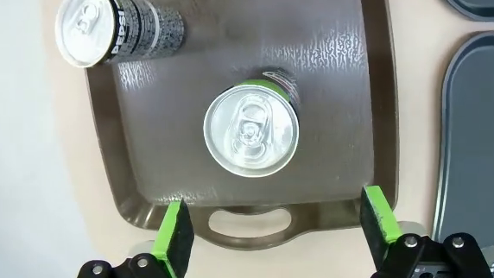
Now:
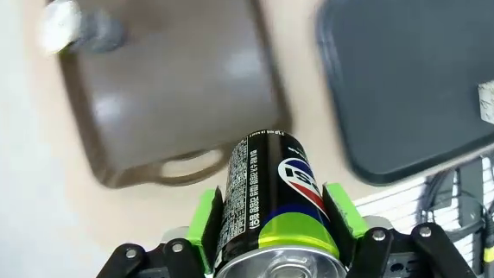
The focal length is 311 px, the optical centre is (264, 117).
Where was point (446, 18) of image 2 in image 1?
out of view
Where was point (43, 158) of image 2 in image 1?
[55, 164]
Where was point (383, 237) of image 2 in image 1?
on the gripper
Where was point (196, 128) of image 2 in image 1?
[265, 179]
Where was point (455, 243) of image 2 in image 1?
out of view
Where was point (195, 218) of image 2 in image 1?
on the gripper
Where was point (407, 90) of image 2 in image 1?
out of view
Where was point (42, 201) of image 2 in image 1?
[49, 209]
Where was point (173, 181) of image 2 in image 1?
[223, 239]
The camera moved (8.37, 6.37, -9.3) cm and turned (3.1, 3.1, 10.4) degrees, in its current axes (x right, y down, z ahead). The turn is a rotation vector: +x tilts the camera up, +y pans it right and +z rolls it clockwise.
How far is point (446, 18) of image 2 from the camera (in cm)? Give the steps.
Match in image 1: out of view, so can't triangulate
Depth ~ 34.9 cm
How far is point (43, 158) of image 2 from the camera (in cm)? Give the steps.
Match in image 1: (55, 164)
Lens distortion: too large to triangulate
Depth ~ 41.6 cm
